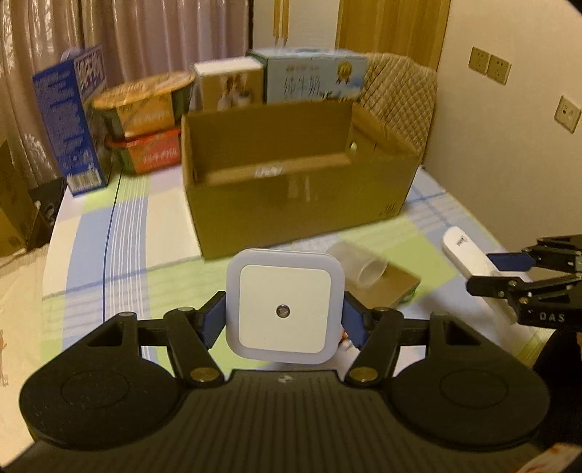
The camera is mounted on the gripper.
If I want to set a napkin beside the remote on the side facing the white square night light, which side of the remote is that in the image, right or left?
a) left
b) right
a
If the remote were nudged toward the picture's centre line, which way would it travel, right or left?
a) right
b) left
b
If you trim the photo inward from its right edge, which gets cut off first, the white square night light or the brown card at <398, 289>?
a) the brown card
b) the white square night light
a
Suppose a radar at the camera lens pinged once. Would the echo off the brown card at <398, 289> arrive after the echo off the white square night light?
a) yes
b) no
a
